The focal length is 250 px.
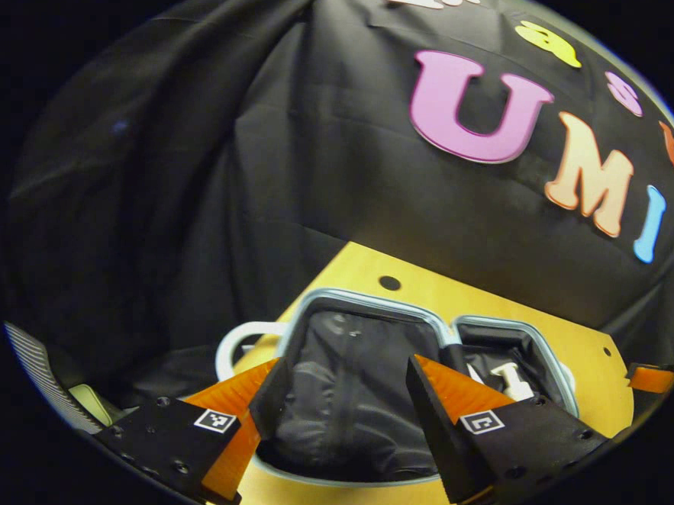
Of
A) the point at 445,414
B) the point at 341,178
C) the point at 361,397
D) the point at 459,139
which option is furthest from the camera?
the point at 341,178

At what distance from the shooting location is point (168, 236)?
508mm

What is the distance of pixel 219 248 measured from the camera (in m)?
0.677

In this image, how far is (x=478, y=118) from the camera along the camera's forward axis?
0.391 m

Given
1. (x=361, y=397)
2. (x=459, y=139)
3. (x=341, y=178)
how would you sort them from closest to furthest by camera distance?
(x=361, y=397) < (x=459, y=139) < (x=341, y=178)

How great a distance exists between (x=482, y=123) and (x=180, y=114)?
2.187ft

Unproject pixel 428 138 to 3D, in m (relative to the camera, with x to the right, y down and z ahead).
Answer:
(0.199, -0.290, 0.462)

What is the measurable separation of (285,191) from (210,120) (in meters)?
0.309

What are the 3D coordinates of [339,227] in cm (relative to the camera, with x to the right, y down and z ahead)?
(0.6, -7.7, 66.4)

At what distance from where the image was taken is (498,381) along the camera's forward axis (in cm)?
28.9

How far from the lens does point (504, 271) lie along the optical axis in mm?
539

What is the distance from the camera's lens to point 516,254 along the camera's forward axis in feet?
1.665

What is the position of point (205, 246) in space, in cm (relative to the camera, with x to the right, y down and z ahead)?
(-37.4, -2.2, 62.5)

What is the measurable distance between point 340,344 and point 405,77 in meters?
0.624

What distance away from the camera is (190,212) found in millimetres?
546

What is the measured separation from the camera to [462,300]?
53.6cm

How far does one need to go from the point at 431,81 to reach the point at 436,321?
0.565m

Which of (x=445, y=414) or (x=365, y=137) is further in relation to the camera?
(x=365, y=137)

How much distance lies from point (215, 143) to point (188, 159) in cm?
9.3

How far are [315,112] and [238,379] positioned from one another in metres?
0.639

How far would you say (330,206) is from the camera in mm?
640

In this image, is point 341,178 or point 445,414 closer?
point 445,414
